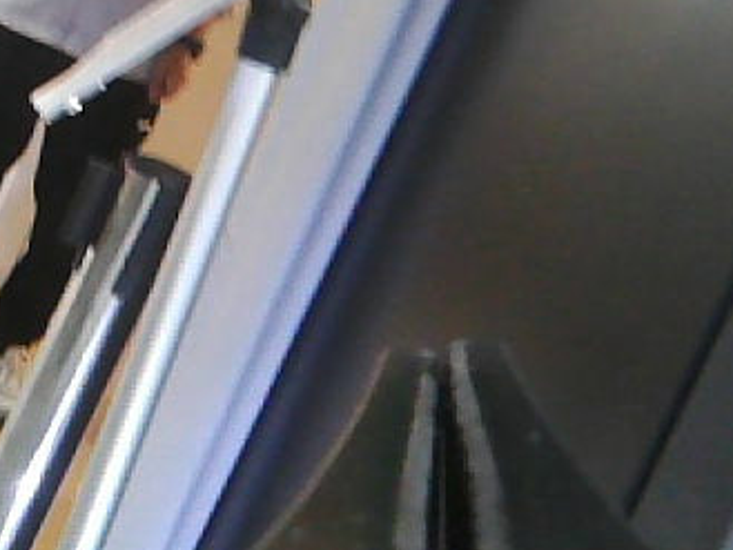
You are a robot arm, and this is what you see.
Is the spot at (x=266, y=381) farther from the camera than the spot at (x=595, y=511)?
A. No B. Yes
B. Yes
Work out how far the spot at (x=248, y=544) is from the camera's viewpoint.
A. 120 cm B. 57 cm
A. 120 cm
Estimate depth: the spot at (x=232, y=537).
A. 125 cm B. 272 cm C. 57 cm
A. 125 cm
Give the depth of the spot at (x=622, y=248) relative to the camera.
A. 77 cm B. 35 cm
A. 77 cm
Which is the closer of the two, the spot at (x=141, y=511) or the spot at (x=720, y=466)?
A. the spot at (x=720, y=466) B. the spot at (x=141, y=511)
A. the spot at (x=720, y=466)
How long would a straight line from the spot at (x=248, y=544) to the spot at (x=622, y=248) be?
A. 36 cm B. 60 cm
B. 60 cm
